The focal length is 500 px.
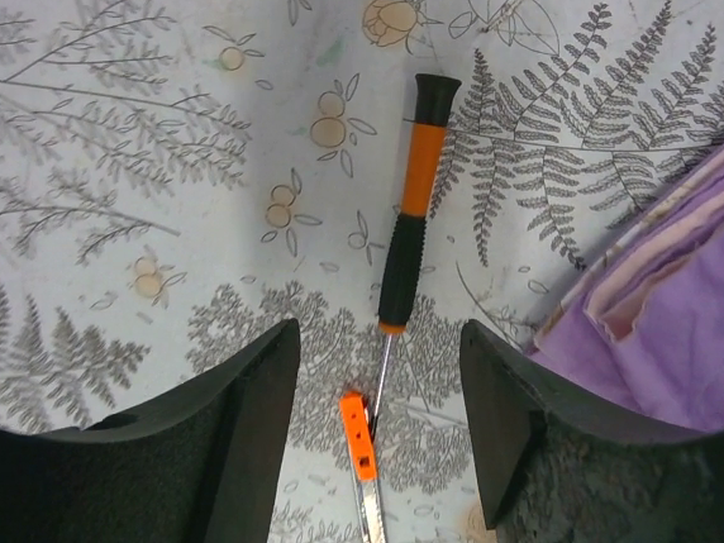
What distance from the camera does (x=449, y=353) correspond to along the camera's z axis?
20.0 cm

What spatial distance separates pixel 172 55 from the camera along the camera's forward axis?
17.9 centimetres

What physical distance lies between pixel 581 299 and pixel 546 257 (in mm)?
21

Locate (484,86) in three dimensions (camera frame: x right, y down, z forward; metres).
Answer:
(0.044, -0.066, 0.175)

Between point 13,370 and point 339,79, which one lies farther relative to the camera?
point 13,370

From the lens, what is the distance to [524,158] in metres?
0.18

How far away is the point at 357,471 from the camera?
0.688ft

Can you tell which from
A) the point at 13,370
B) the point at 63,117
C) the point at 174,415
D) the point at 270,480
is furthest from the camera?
the point at 13,370

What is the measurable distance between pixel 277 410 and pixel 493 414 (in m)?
0.05

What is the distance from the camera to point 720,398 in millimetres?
178

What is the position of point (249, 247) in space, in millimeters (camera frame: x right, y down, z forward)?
(-43, -9, 195)

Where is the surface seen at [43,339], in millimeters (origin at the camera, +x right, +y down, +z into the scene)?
(-133, 28, 210)

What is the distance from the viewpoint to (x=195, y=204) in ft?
0.63

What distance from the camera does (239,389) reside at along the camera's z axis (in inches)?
3.60

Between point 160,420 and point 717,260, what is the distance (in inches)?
7.08

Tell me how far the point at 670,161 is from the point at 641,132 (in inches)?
0.62

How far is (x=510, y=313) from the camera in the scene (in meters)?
0.19

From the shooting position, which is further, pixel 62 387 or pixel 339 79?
pixel 62 387

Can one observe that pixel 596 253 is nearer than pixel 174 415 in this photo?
No

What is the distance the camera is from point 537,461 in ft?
0.24

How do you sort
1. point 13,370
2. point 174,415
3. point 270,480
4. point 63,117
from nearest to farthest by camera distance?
point 174,415, point 270,480, point 63,117, point 13,370

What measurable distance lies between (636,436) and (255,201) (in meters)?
0.16
